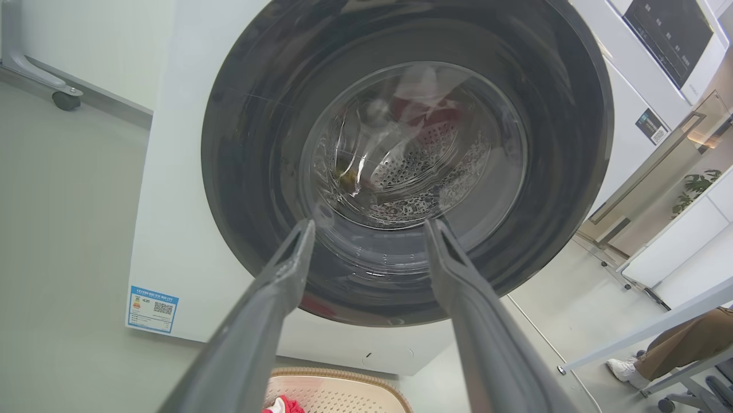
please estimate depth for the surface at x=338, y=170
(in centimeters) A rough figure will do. about 38 centimeters
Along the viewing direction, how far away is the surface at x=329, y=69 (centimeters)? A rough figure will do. about 27 centimeters
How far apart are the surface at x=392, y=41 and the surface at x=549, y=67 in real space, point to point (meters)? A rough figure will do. about 0.16 meters
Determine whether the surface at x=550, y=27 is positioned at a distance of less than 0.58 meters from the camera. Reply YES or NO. YES
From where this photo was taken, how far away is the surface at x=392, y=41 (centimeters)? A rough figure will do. about 26 centimeters
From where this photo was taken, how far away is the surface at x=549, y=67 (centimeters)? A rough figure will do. about 27 centimeters
